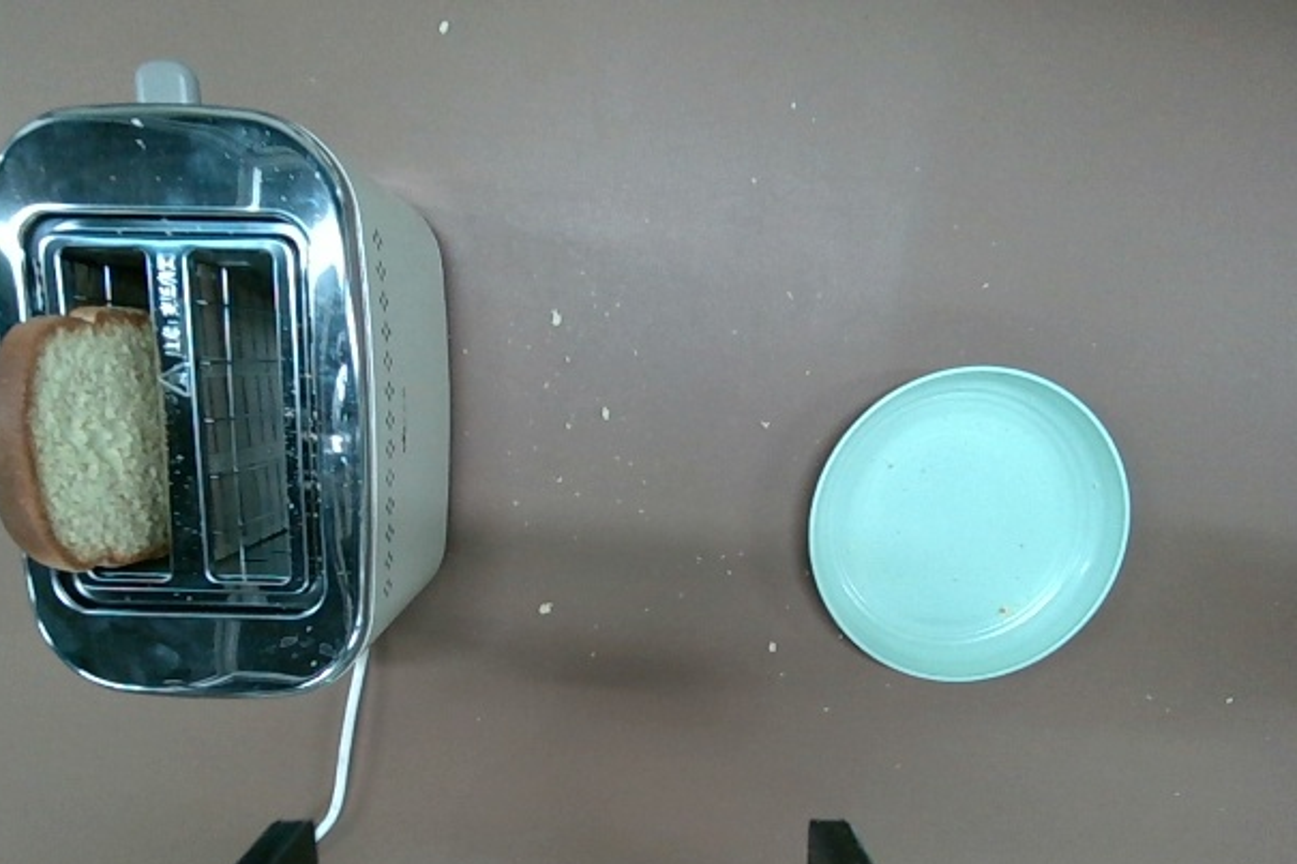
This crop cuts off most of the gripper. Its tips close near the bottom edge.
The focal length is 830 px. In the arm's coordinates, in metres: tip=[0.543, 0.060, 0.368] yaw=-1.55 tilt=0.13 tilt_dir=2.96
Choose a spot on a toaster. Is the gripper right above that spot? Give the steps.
Toaster: pixel (290, 279)
Where the gripper would land: (615, 498)
Offset right in the image ≈ -0.122 m
Offset up in the image ≈ 0.124 m
Image right, in the arm's axes = (cos(yaw), sin(yaw)) = (cos(-1.55), sin(-1.55)) = (0.021, -1.000)
Image up, in the arm's axes = (-sin(yaw), cos(yaw)) = (1.000, 0.021)
Move = offset right · image right + offset up · image up = -0.122 · (0.021, -1.000) + 0.124 · (1.000, 0.021) = (0.121, 0.125) m
Goal = tip + move = (0.543, 0.060) + (0.121, 0.125) = (0.664, 0.185) m
Distance to move = √(0.121² + 0.125²) = 0.174 m
Lined up (within 0.02 m)? 0.174 ≥ 0.02, so no
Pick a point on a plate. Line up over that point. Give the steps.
Plate: pixel (970, 509)
Where the gripper would land: (615, 498)
Offset right in the image ≈ 0.222 m
Offset up in the image ≈ -0.011 m
Image right, in the arm's axes = (cos(yaw), sin(yaw)) = (cos(-1.55), sin(-1.55)) = (0.021, -1.000)
Image up, in the arm's axes = (-sin(yaw), cos(yaw)) = (1.000, 0.021)
Move = offset right · image right + offset up · image up = 0.222 · (0.021, -1.000) + (-0.011) · (1.000, 0.021) = (-0.006, -0.222) m
Goal = tip + move = (0.543, 0.060) + (-0.006, -0.222) = (0.537, -0.162) m
Distance to move = √((-0.006)² + (-0.222)²) = 0.222 m
Already lined up (within 0.02 m)? 0.222 ≥ 0.02, so no
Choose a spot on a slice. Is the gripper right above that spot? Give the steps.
Slice: pixel (76, 397)
Where the gripper would land: (615, 498)
Offset right in the image ≈ -0.200 m
Offset up in the image ≈ 0.081 m
Image right, in the arm's axes = (cos(yaw), sin(yaw)) = (cos(-1.55), sin(-1.55)) = (0.021, -1.000)
Image up, in the arm's axes = (-sin(yaw), cos(yaw)) = (1.000, 0.021)
Move = offset right · image right + offset up · image up = -0.200 · (0.021, -1.000) + 0.081 · (1.000, 0.021) = (0.077, 0.202) m
Goal = tip + move = (0.543, 0.060) + (0.077, 0.202) = (0.620, 0.262) m
Distance to move = √(0.077² + 0.202²) = 0.216 m
Lined up (within 0.02 m)? 0.216 ≥ 0.02, so no
